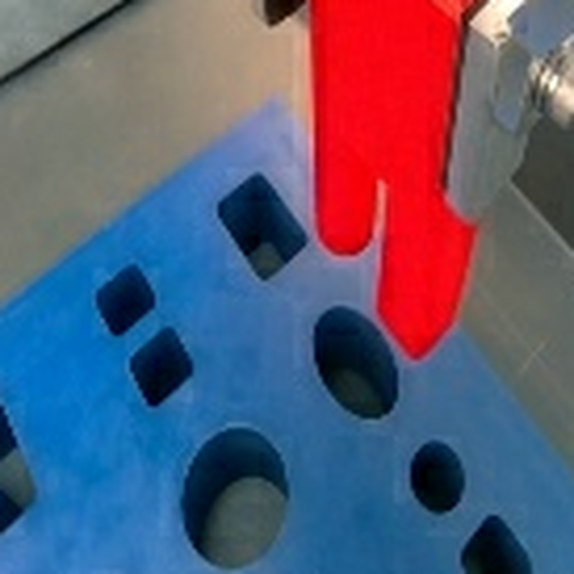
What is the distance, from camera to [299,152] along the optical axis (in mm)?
339

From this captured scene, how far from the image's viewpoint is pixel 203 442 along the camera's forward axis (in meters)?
0.284

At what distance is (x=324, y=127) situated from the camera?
168 mm

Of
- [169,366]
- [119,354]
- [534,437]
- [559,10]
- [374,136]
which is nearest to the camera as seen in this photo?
[559,10]

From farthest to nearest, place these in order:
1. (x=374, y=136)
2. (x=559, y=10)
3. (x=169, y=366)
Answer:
(x=169, y=366)
(x=374, y=136)
(x=559, y=10)

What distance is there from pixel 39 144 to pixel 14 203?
0.034 metres

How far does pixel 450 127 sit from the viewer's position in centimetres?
12.5

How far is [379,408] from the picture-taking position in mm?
331

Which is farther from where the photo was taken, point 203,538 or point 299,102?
point 299,102

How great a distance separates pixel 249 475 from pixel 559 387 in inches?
6.34

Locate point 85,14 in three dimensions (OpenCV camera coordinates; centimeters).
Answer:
(-13.6, -13.9, 44.6)

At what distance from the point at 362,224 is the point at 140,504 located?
0.139m

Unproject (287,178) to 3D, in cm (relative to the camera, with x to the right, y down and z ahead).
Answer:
(0.0, -4.2, 33.3)

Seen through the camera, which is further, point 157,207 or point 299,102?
point 299,102

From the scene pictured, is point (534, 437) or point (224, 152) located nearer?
point (534, 437)

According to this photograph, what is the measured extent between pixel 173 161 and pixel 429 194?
0.282 metres

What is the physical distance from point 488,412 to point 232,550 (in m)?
0.126

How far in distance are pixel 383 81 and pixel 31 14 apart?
0.367m

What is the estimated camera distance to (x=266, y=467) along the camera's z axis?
308 millimetres

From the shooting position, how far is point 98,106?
42.3 cm

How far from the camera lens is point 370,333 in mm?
305

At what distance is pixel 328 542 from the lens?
26.5 centimetres

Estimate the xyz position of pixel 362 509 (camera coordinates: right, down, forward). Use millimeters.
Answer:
(31, 67, 269)
